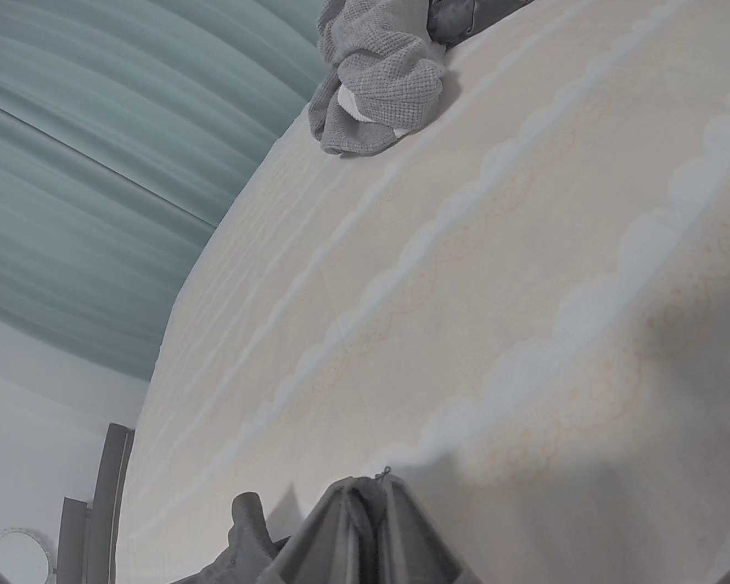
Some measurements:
1. Estimate the distance from the camera to pixel (574, 465). Use cm. Tell me briefly.
Looking through the camera, pixel (574, 465) is about 5.4 centimetres away.
2. In this image, is pixel (357, 88) over 30 centimetres away from the camera?
no
3. Am I right that pixel (583, 220) is closer to the camera than pixel (149, 343), or not?
yes
4. I need the actual distance from pixel (583, 220) to pixel (525, 417), not the on-screen one. Use cm. Use a full sentence.
Measured in 3D, the distance from pixel (583, 220) to pixel (525, 417) is 6.8 centimetres.
